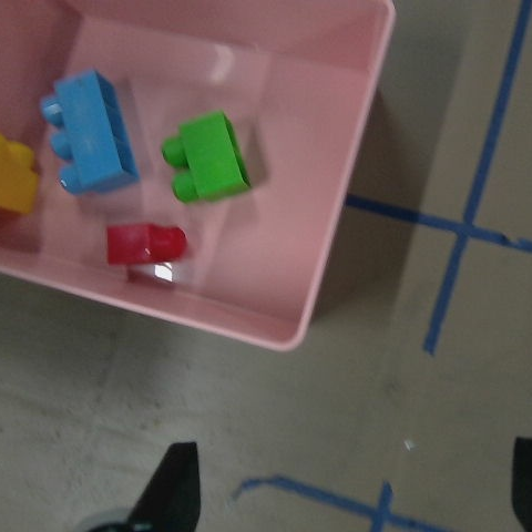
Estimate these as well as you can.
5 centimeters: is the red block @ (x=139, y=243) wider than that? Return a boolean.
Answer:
false
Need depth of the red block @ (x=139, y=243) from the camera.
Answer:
40.3 centimeters
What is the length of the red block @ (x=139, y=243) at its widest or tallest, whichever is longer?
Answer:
5.9 centimeters
